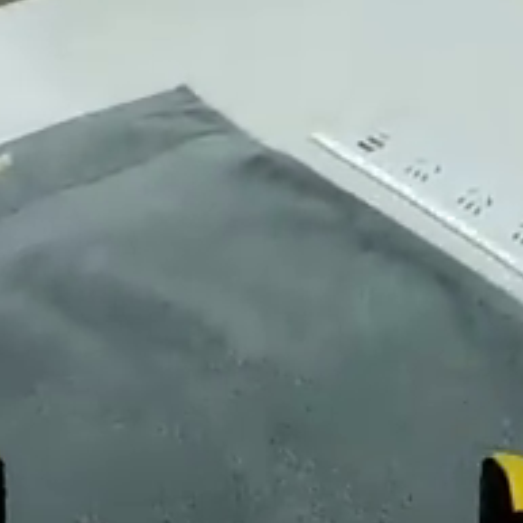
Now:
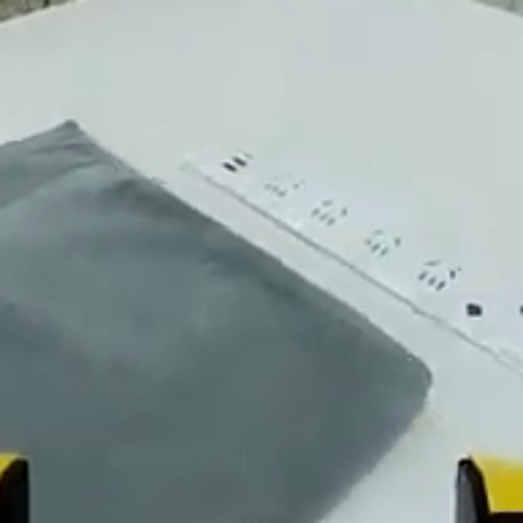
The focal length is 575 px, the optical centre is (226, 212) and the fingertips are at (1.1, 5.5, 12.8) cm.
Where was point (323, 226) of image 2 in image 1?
[471, 215]
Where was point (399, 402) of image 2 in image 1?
out of view
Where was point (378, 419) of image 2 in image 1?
out of view
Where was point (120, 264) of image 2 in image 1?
[261, 243]
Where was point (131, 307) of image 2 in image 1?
[278, 291]
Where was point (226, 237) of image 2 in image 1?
[379, 220]
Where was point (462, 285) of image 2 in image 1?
out of view
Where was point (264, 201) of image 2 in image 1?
[406, 185]
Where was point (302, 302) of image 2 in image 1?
[467, 294]
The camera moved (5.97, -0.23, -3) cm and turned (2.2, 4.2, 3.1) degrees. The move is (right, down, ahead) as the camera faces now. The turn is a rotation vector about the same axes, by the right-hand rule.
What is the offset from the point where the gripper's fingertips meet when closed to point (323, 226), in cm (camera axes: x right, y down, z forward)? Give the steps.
In image 1: (471, 215)
Lens distortion: too large to triangulate
Depth ≈ 36.2 cm
Right of the camera = (x - centre x) × depth / focal length = (323 - 226) × 36.2 / 575 = 6.1 cm
Down from the camera = (y - centre y) × depth / focal length = (226 - 212) × 36.2 / 575 = 0.9 cm
Offset = (right, down, depth) - fingertips = (6.1, 0.9, 36.2) - (1.1, 5.5, 12.8) = (5.0, -4.6, 23.4) cm
Between the fingers? no
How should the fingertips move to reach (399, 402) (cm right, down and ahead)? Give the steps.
In image 1: out of view, so can't triangulate
Depth ≈ 25.6 cm
Right of the camera ≈ 8.3 cm
Down from the camera ≈ 9.1 cm
Offset = (right, down, depth) - fingertips = (8.3, 9.1, 25.6) - (1.1, 5.5, 12.8) = (7.2, 3.6, 12.8) cm
Between the fingers? no
